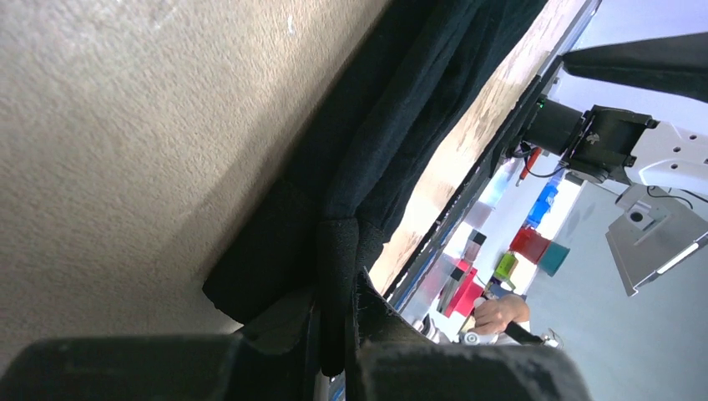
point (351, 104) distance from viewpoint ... 0.11m.
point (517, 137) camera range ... 0.49m.
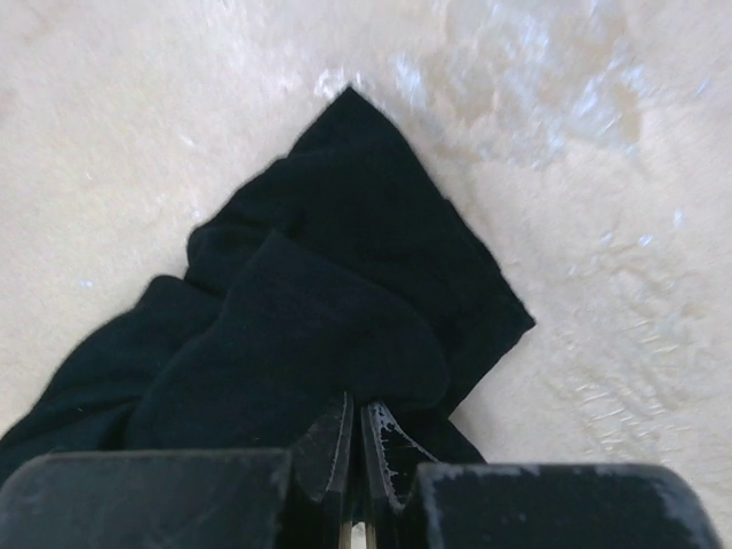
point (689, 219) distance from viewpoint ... 0.18m.
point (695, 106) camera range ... 0.17m.
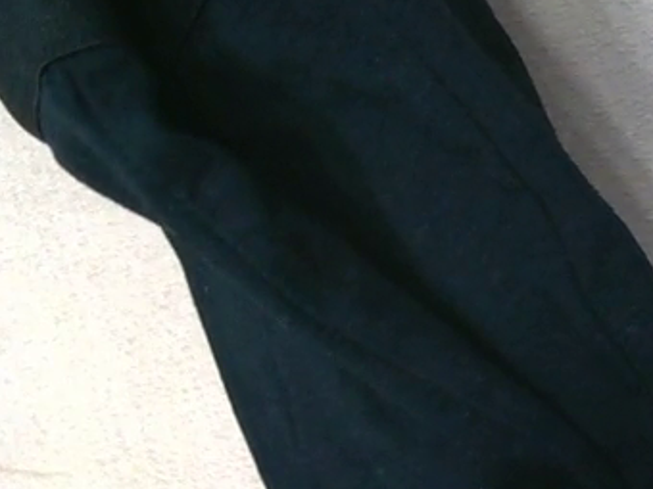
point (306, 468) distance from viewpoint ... 0.17m.
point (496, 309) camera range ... 0.14m.
